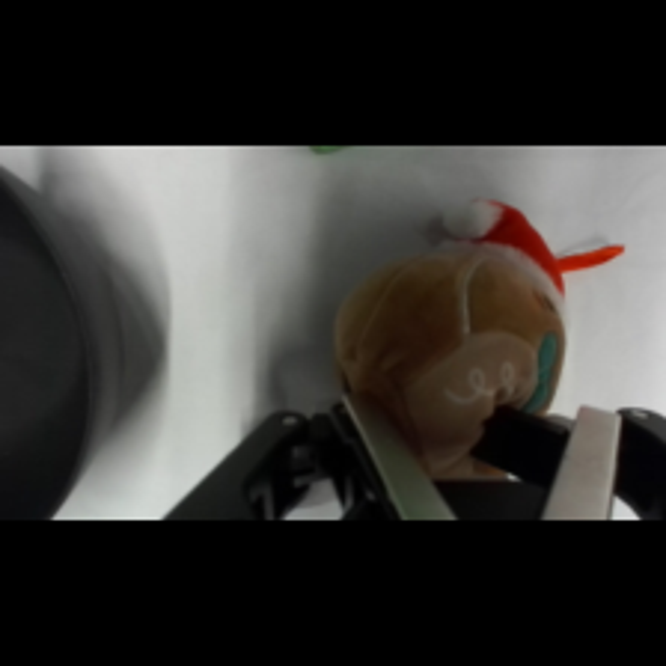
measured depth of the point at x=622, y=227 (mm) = 178
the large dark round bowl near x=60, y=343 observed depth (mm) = 177
